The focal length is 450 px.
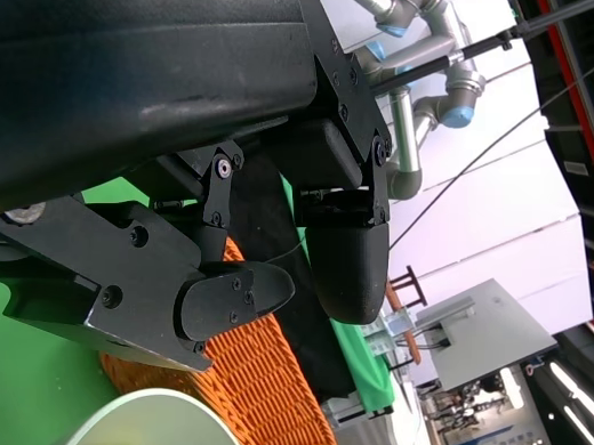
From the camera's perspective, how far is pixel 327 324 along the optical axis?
1.00 m

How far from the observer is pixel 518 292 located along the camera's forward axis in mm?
2118

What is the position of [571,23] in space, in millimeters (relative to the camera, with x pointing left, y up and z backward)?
(-1929, 1403, -2986)

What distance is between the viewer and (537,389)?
472.4 cm

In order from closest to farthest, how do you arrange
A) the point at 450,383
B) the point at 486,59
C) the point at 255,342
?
1. the point at 255,342
2. the point at 450,383
3. the point at 486,59

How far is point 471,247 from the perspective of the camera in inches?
79.92

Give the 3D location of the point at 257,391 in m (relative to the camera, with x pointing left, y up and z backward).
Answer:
(0.043, -0.186, -0.493)

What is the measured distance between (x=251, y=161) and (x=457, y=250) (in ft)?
4.67

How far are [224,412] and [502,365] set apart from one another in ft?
3.90

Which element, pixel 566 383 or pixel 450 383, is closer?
pixel 450 383

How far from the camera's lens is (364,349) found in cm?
102.0

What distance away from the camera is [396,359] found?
1158 millimetres

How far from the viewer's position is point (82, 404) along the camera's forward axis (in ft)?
1.04

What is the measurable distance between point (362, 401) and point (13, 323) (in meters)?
0.88

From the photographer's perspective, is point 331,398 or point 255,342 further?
point 331,398

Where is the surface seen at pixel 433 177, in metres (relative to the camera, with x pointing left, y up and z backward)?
(-0.600, 0.198, -1.932)

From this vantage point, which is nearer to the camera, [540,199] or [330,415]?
[330,415]

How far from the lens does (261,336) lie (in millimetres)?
490

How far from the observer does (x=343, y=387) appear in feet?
3.39

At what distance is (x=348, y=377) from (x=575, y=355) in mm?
4829

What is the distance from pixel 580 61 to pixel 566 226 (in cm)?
177.8

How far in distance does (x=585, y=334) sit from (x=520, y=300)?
11.024 feet

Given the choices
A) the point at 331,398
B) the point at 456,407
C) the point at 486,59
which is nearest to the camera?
the point at 331,398
